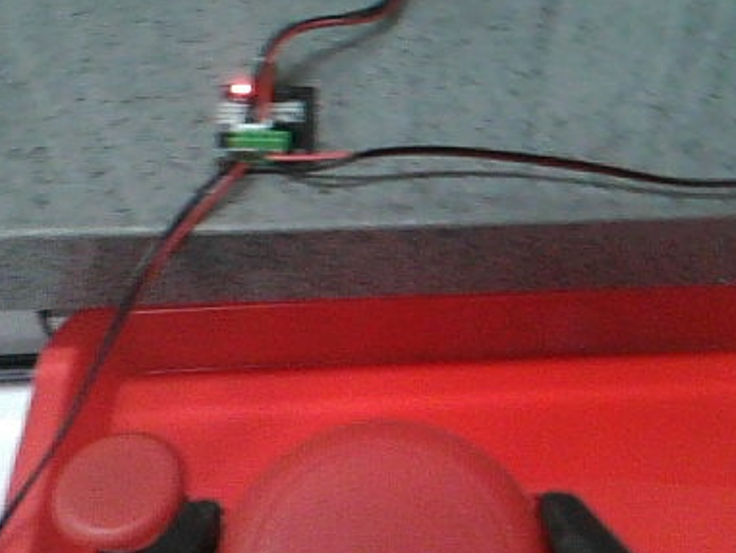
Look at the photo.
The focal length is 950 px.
From where the picture was taken, pixel (456, 180) is about 0.346 m away.
Looking through the camera, pixel (172, 356) is about 0.390 m away.
Looking through the camera, pixel (642, 333) is about 0.395 m away.
Judging by eye, pixel (246, 532) is 0.098 m from the camera.
In this image, the depth of pixel (60, 8) is roughly 0.426 m.
The picture puts pixel (157, 352) at a depth of 0.387 m.
